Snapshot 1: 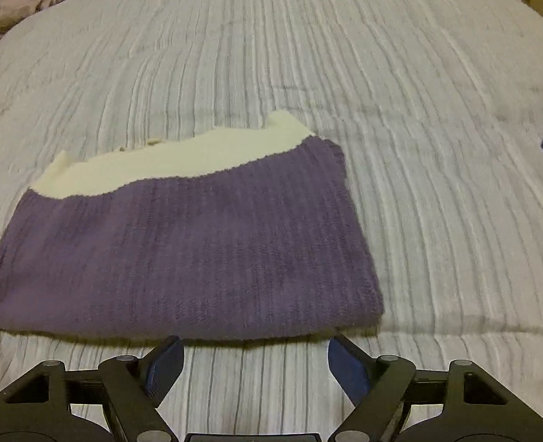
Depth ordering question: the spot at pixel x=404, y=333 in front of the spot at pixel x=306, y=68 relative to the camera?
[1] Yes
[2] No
[1]
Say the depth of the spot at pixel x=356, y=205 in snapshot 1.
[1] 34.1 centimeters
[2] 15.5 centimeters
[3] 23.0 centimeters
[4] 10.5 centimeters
[1]
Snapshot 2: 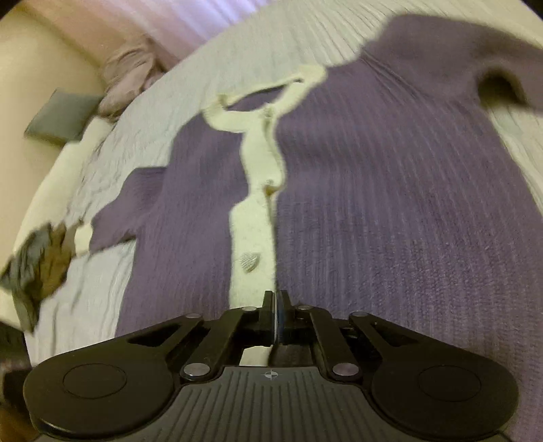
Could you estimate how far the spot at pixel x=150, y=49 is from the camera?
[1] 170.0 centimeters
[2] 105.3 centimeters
[2]
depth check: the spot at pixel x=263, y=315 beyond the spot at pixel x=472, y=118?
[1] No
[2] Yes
[1]
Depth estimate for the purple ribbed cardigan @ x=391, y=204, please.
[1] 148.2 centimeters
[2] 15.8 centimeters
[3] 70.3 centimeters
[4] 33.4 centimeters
[2]
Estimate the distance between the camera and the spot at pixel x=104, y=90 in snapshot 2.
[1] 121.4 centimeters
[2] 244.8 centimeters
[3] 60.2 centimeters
[1]
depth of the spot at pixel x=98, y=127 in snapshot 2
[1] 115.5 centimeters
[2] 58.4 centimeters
[1]
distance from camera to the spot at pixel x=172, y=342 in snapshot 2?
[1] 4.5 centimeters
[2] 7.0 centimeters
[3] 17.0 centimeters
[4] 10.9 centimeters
[2]
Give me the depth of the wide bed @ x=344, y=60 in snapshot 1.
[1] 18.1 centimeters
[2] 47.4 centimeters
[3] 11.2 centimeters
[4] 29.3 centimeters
[2]
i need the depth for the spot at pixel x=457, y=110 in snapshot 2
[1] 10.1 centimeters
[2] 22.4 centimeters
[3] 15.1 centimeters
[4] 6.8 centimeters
[3]
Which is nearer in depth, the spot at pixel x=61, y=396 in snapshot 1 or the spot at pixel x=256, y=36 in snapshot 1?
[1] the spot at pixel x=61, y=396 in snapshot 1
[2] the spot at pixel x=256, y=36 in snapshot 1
[1]
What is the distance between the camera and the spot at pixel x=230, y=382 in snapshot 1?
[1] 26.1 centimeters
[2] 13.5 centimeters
[1]
